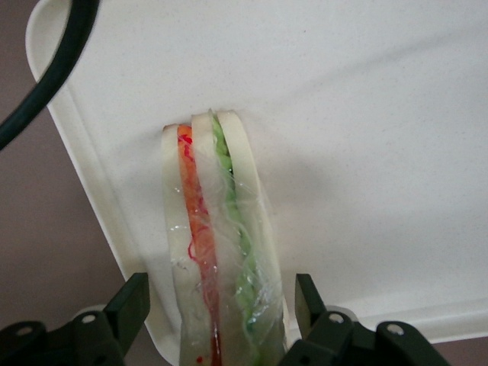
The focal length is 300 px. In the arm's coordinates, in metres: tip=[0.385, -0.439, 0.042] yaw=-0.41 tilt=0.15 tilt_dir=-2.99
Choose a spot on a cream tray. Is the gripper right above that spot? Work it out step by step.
Cream tray: at (367, 137)
Going straight down, the gripper lands at: (224, 281)
Offset right in the image ≈ 0.079 m
Offset up in the image ≈ 0.077 m
Image right, in the arm's axes = (cos(yaw), sin(yaw)) = (cos(-0.41), sin(-0.41)) = (0.917, -0.399)
Image up, in the arm's axes = (-sin(yaw), cos(yaw)) = (0.399, 0.917)
Move = offset right × image right + offset up × image up = 0.079 × (0.917, -0.399) + 0.077 × (0.399, 0.917) = (0.103, 0.039) m
Target = tip + move = (0.385, -0.439) + (0.103, 0.039) = (0.488, -0.400) m
Distance to move = √(0.103² + 0.039²) = 0.110 m
Lined up (within 0.02 m)? 0.110 ≥ 0.02, so no
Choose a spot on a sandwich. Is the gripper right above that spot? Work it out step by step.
Sandwich: at (217, 251)
Going straight down, the gripper lands at: (224, 281)
Offset right in the image ≈ 0.001 m
Offset up in the image ≈ 0.026 m
Image right, in the arm's axes = (cos(yaw), sin(yaw)) = (cos(-0.41), sin(-0.41)) = (0.917, -0.399)
Image up, in the arm's axes = (-sin(yaw), cos(yaw)) = (0.399, 0.917)
Move = offset right × image right + offset up × image up = 0.001 × (0.917, -0.399) + 0.026 × (0.399, 0.917) = (0.011, 0.023) m
Target = tip + move = (0.385, -0.439) + (0.011, 0.023) = (0.396, -0.416) m
Distance to move = √(0.011² + 0.023²) = 0.025 m
Lined up (within 0.02 m)? 0.025 ≥ 0.02, so no
